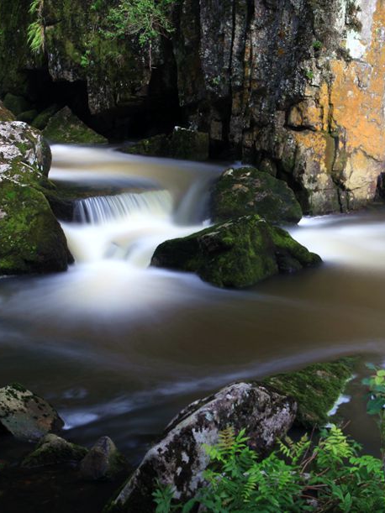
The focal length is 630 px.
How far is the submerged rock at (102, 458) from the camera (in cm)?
354.1
